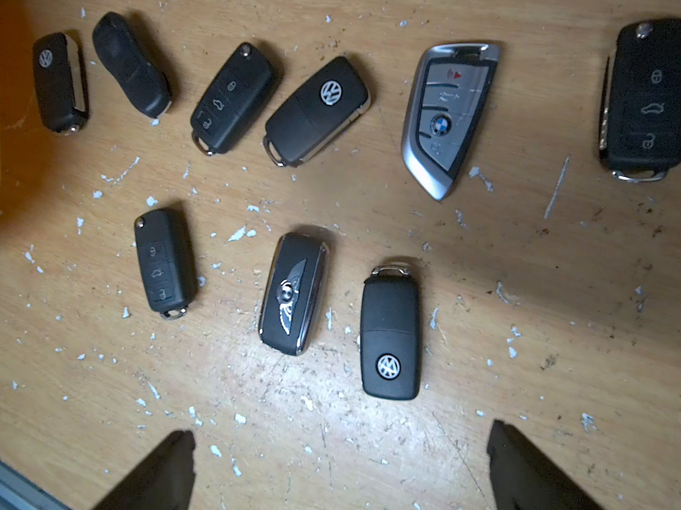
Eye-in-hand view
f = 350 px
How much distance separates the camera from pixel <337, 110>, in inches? The depth is 7.7 inches.
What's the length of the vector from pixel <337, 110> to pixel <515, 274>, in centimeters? The distance is about 12.9 centimeters.
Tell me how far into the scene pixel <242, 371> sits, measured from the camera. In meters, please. About 0.229 meters.
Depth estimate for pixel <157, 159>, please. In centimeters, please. The camera is 24.3 centimeters from pixel <157, 159>.
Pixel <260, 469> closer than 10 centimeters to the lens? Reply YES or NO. NO
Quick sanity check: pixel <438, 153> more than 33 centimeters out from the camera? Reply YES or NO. NO
